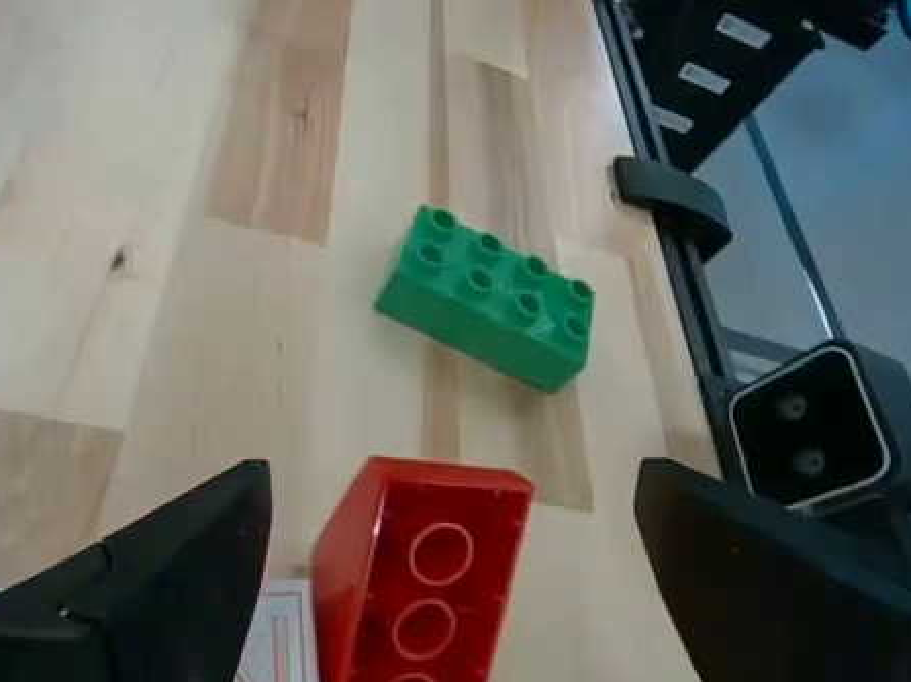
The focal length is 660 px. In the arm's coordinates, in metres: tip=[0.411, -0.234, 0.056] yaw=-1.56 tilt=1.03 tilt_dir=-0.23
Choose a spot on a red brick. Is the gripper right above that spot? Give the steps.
Red brick: at (419, 595)
Where the gripper would land: (426, 528)
Gap right in the picture: about 0.003 m
Gap up in the picture: about -0.009 m
Picture right, in the arm's axes = (cos(yaw), sin(yaw)) = (cos(-1.56), sin(-1.56)) = (0.011, -1.000)
Picture up, in the arm's axes = (-sin(yaw), cos(yaw)) = (1.000, 0.011)
Move = gap right * picture right + gap up * picture up = 0.003 * (0.011, -1.000) + (-0.009) * (1.000, 0.011) = (-0.009, -0.003) m
New position = tip + move = (0.411, -0.234) + (-0.009, -0.003) = (0.402, -0.237) m
Distance to move = sqrt((-0.009)^2 + (-0.003)^2) = 0.009 m
Lined up (within 0.02 m)? 0.009 < 0.02, so yes
